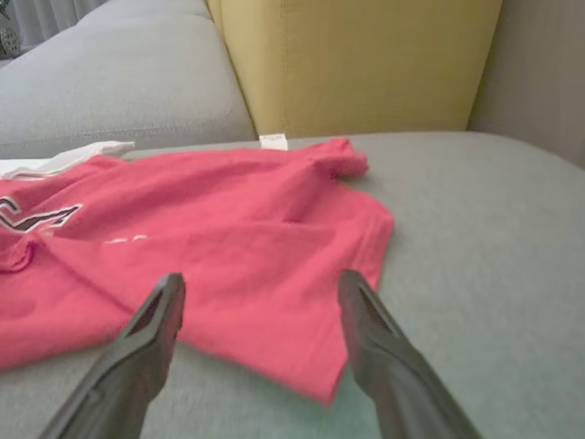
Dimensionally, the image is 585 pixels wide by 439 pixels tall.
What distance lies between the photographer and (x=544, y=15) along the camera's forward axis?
48.4 cm

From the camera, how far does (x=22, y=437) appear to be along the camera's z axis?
0.137 meters

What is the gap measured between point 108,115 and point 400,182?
44.9 cm

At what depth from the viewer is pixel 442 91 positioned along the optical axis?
0.557 meters

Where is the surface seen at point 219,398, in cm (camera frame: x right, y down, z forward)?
(-3.2, 7.8, 15.6)

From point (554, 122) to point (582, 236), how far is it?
10.99 inches

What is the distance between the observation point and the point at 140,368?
75 millimetres

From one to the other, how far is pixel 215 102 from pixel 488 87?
0.402 meters

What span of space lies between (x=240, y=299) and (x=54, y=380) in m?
0.095

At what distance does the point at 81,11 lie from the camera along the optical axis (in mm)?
3080

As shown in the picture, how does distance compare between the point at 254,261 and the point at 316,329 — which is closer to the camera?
the point at 316,329

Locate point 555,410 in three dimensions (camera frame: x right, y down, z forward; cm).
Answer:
(11.2, 8.2, 16.3)

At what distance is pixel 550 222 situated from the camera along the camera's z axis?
0.924 feet

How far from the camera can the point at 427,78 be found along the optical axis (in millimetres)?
539

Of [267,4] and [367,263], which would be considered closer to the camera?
[367,263]

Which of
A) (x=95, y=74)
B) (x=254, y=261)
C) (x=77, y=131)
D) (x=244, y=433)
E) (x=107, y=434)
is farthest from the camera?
(x=95, y=74)

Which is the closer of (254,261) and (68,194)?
(254,261)

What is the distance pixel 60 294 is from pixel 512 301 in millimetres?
247

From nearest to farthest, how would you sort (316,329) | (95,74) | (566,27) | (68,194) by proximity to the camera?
(316,329) → (68,194) → (566,27) → (95,74)

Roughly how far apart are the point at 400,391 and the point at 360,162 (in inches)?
9.75

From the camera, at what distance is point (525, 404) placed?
0.164m

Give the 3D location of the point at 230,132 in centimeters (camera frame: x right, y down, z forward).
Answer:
(-9.8, -13.4, 59.6)

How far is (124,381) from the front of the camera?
0.069 meters
